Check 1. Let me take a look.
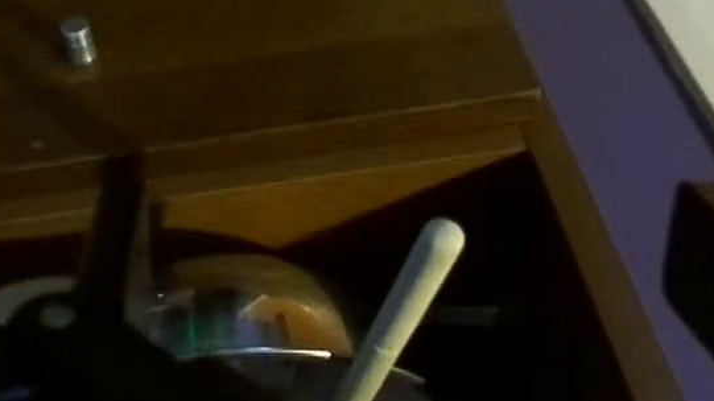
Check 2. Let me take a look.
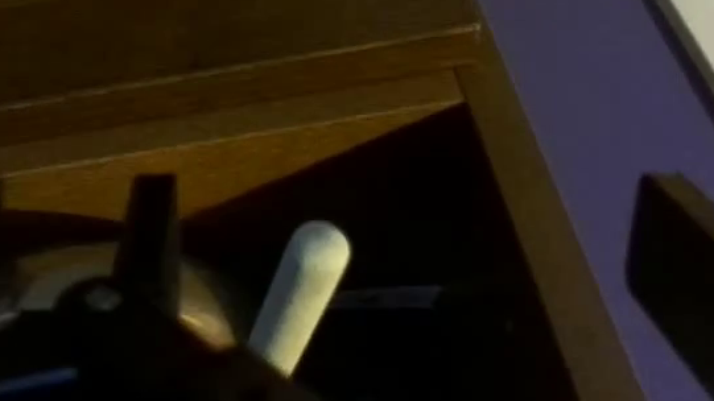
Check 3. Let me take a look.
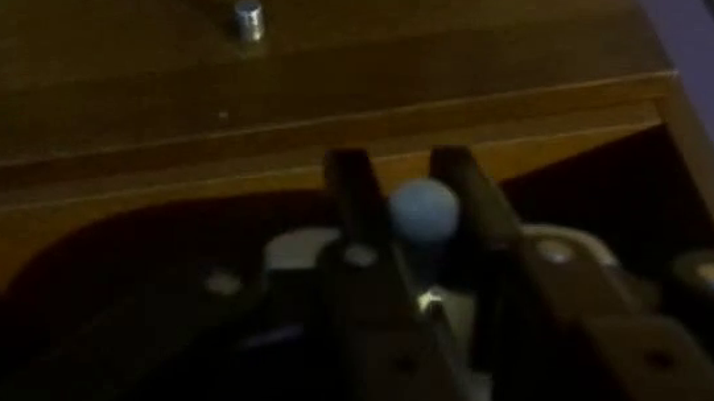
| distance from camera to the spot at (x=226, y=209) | 439 mm |
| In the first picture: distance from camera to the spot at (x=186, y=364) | 99 mm |
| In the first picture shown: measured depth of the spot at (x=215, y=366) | 98 mm |
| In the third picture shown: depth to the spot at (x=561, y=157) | 459 mm |
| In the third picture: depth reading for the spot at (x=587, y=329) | 113 mm |
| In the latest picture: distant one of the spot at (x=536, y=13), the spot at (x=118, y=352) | the spot at (x=536, y=13) |
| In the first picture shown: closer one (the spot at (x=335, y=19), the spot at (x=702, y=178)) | the spot at (x=335, y=19) |
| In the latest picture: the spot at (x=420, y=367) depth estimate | 101 mm |
